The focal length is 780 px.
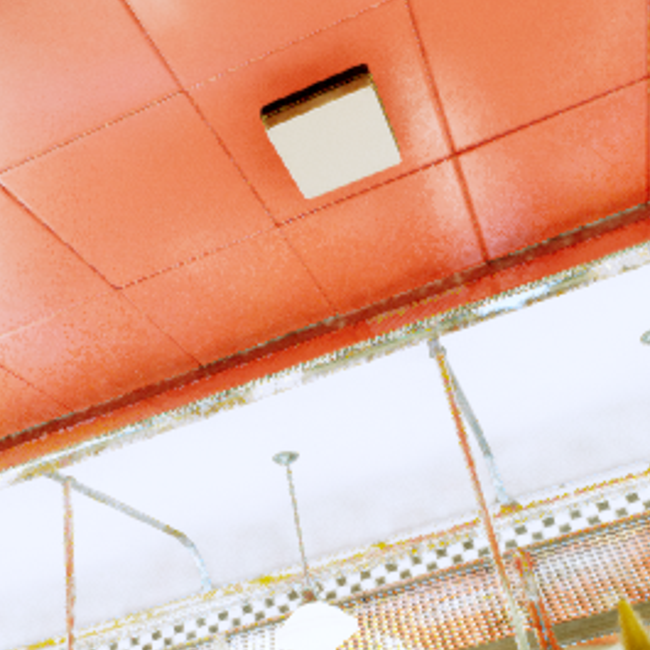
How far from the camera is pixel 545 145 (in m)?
2.80

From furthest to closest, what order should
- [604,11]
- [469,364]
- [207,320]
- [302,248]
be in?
[469,364]
[207,320]
[302,248]
[604,11]

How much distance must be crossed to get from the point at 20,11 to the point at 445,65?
1181 millimetres

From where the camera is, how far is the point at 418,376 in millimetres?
3773

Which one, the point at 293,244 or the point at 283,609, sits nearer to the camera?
the point at 293,244

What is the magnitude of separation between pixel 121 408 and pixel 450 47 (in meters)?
2.11

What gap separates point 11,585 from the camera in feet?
16.9

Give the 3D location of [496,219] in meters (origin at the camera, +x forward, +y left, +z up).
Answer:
(3.08, -0.67, 0.39)

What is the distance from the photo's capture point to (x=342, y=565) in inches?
187

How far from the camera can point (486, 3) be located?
231cm

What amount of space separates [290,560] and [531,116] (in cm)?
326

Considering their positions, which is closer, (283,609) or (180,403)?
(180,403)

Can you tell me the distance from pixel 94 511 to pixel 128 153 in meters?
2.57

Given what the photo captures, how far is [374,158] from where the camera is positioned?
2573 millimetres

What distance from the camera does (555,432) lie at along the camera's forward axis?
4.54 meters

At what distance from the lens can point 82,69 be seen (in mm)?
2244

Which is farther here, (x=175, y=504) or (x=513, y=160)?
(x=175, y=504)

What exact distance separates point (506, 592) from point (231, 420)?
155 centimetres

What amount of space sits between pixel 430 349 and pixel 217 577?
2449 mm

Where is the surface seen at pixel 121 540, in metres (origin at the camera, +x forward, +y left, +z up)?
(4.85, 1.28, -1.38)

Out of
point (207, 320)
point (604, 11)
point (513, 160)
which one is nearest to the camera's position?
point (604, 11)

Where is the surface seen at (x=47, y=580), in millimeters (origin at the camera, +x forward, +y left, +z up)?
(5162, 1858, -1731)

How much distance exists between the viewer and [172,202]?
8.89 feet
